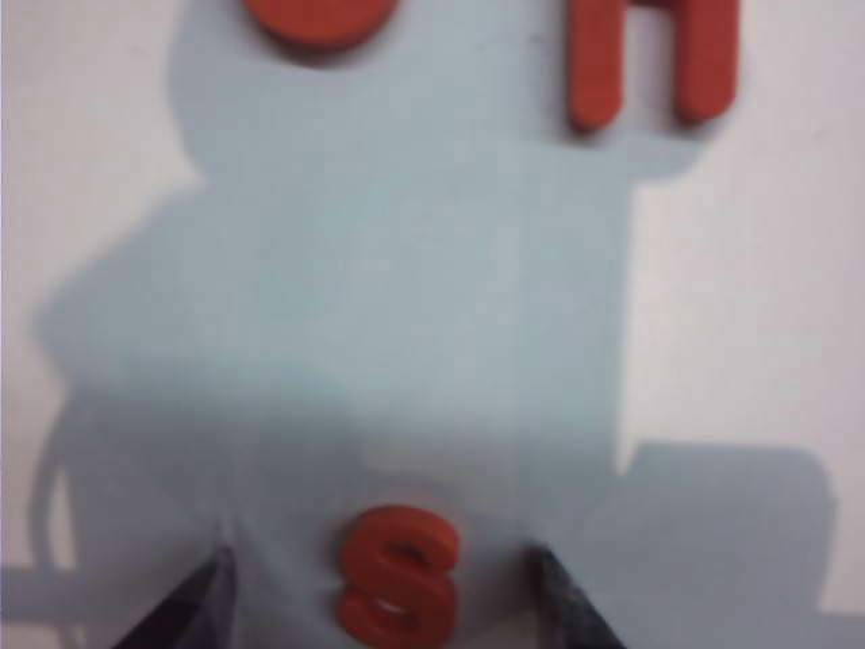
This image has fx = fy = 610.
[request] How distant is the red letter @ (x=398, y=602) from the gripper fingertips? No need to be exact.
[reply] Approximately 1 centimeter.
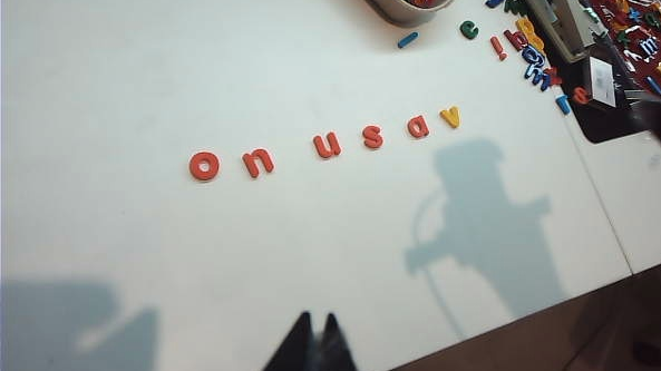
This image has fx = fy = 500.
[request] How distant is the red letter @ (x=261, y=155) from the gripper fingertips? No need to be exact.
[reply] Approximately 38 centimeters.
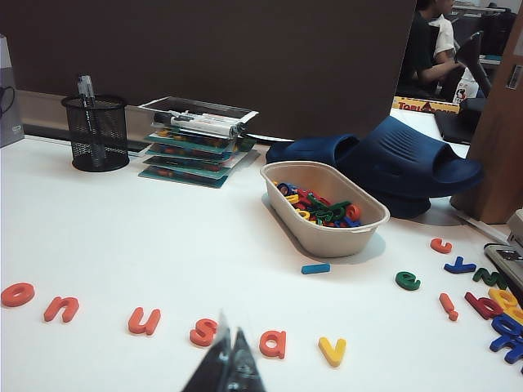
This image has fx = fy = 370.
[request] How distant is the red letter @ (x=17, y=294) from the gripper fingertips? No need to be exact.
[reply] Approximately 32 centimeters.
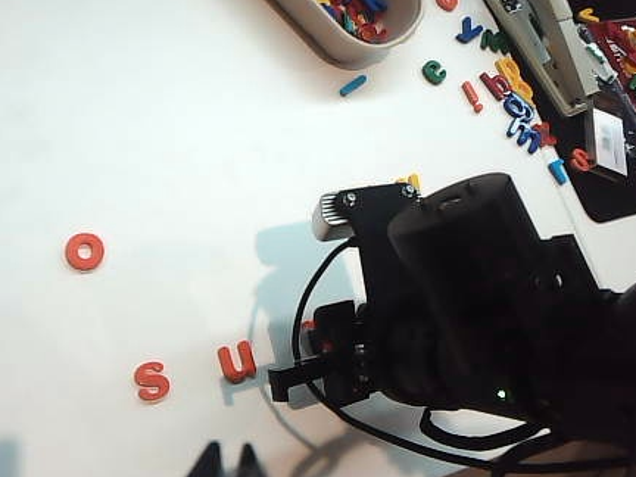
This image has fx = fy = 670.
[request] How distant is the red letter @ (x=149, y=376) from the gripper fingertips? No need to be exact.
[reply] Approximately 35 centimeters.
